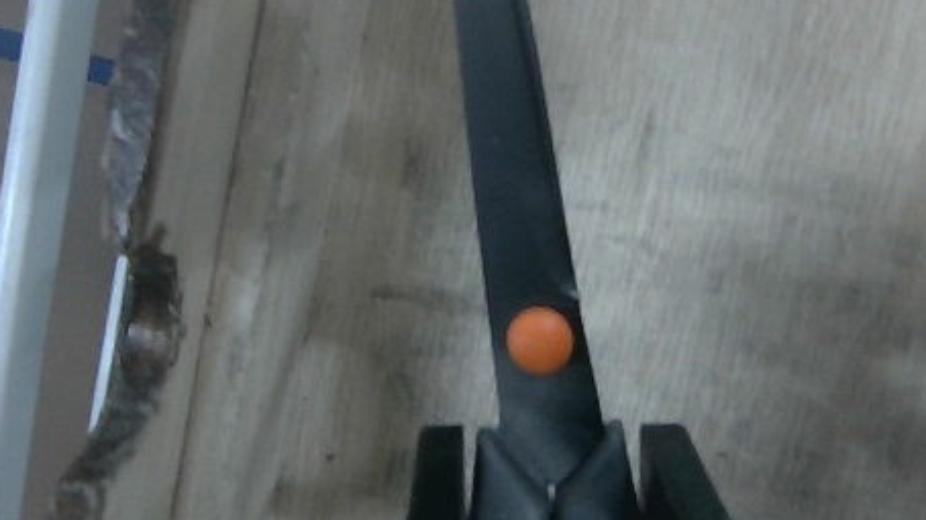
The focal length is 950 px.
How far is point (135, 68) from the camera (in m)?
0.15
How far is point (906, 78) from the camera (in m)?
0.19
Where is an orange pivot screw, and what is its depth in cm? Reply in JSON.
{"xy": [541, 341], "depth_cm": 14.3}
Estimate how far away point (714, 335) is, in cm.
20.2
